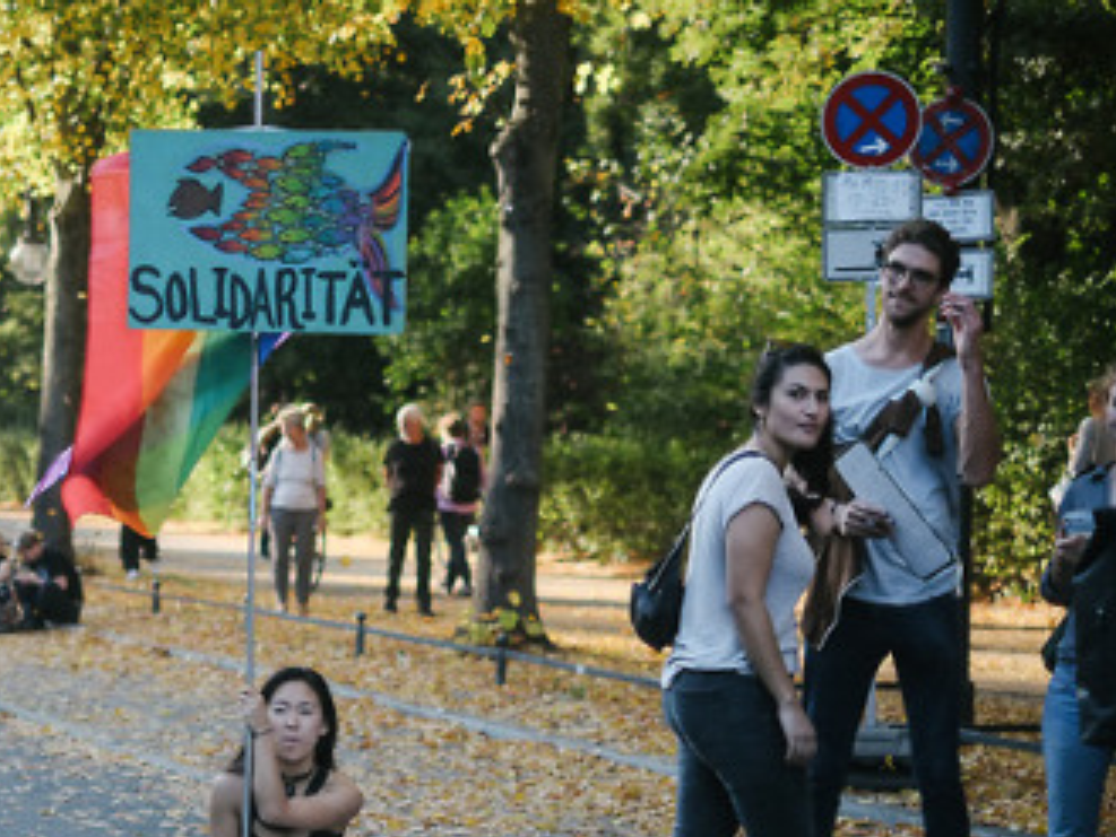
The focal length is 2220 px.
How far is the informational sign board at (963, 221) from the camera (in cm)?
1104.7
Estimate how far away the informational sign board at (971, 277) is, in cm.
1091.4
